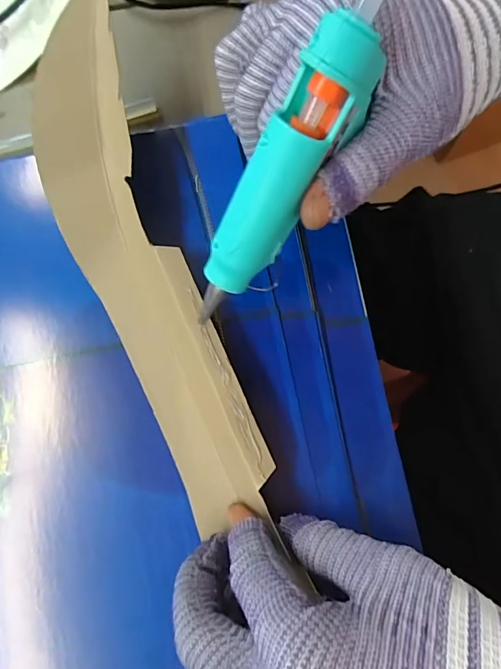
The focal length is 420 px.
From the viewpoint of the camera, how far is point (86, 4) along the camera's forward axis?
22.4cm

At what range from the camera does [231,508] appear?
20.0 centimetres

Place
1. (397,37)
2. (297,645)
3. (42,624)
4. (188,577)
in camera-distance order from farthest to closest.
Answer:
(42,624), (188,577), (397,37), (297,645)

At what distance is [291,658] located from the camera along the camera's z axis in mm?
123

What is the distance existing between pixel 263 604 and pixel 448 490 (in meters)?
0.332

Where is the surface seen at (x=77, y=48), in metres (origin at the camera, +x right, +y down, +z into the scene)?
(-0.091, -0.150, 0.226)

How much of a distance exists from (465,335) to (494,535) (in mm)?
191

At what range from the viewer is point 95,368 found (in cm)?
21.9

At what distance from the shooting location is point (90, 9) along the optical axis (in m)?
0.223

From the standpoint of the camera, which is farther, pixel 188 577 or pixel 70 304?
pixel 70 304

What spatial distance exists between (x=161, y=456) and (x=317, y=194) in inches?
5.75

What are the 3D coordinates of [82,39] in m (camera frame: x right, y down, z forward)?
(-0.088, -0.154, 0.226)

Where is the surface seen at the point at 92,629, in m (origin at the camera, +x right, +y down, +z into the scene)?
(-0.073, 0.137, 0.194)

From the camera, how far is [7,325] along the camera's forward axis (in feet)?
0.733

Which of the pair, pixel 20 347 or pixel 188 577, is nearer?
pixel 188 577

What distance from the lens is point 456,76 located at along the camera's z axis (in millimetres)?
158

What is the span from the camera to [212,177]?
23.3 centimetres

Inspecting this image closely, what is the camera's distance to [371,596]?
0.138 m

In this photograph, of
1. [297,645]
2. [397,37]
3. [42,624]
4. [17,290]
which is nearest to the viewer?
[297,645]

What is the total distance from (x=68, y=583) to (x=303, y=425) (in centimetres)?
13.6

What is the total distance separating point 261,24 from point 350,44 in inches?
2.92

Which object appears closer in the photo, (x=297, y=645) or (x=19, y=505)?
(x=297, y=645)

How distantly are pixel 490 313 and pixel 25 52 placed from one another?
41.4 centimetres
